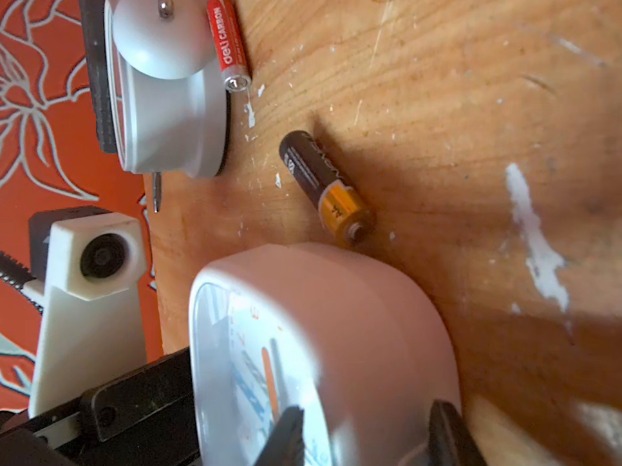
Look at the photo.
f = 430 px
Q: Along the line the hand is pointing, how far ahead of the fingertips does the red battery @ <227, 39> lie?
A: 6.4in
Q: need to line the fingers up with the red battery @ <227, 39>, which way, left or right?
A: left
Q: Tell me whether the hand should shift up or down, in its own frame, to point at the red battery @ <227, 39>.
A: up
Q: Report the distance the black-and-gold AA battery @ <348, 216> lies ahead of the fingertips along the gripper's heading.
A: 2.0in
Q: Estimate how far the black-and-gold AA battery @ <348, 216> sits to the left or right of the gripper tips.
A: 0.3in to the left
